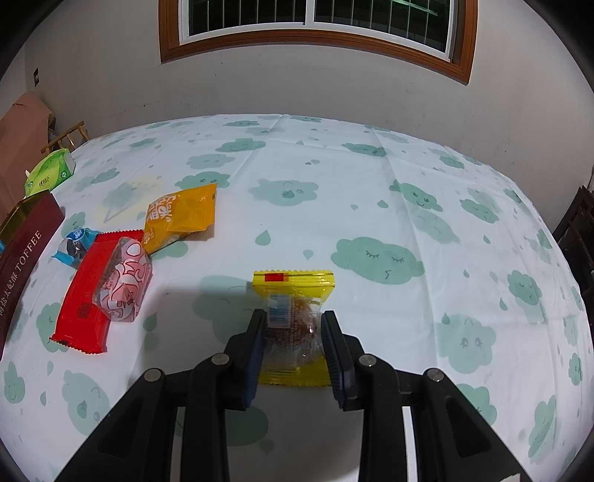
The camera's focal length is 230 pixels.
Straight-line distance, the yellow wrapped pastry at <293, 315> to the spot at pixel <339, 175>? Answer: 18.8 centimeters
depth from camera for the yellow wrapped pastry at <293, 315> Answer: 10.2 centimeters
If you measured from the camera, would the spot at pixel <470, 308> or the spot at pixel <339, 175> be closer? Answer: The spot at pixel <470, 308>
Camera distance of the pink patterned snack at <124, 289>? Answer: 11.0 centimeters
At what distance from the camera does the spot at pixel <425, 294> appear? Answer: 14.3 centimeters
